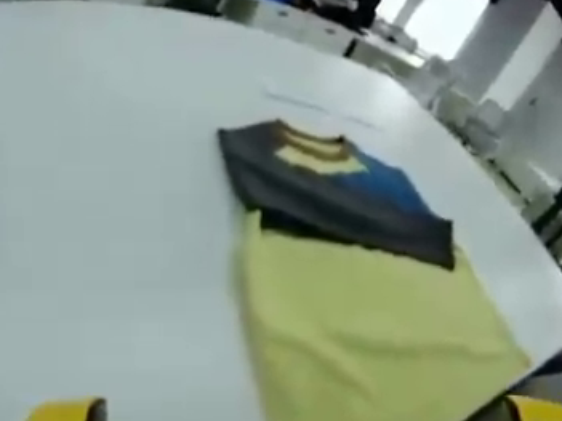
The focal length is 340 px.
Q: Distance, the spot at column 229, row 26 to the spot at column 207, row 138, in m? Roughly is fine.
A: 0.75 metres
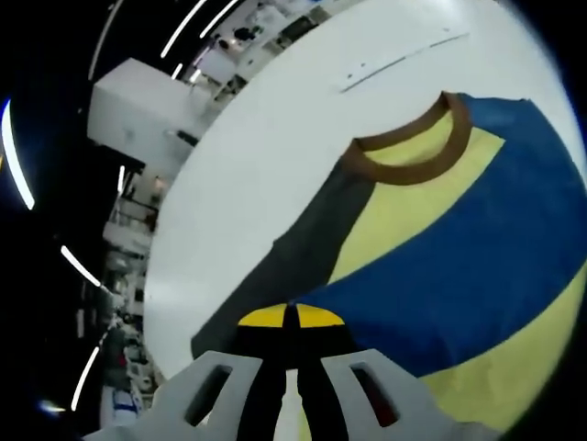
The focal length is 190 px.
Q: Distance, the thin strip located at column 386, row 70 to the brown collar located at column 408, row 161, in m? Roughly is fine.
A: 0.18 metres
